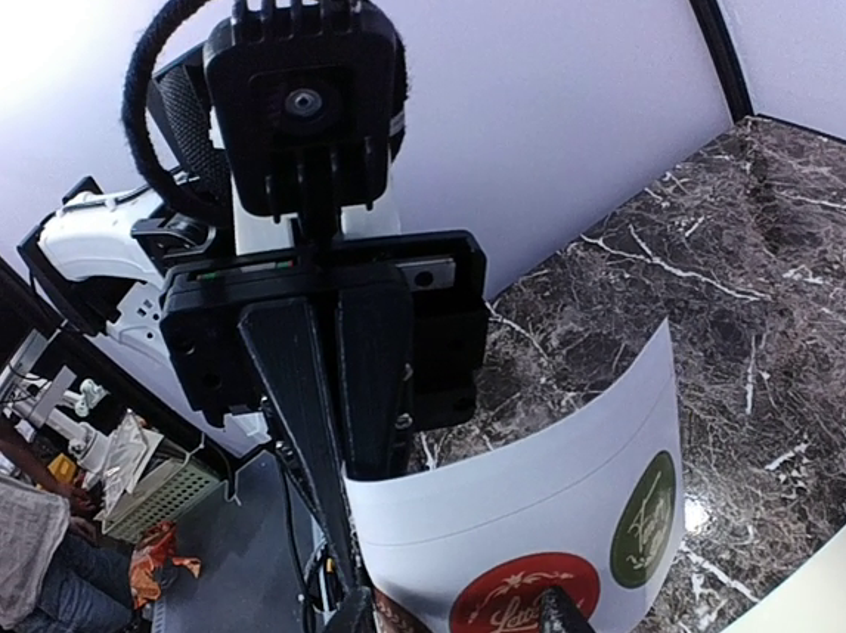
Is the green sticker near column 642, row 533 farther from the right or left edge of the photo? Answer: left
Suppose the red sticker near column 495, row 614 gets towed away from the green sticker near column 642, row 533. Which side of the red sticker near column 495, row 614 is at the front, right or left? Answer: left
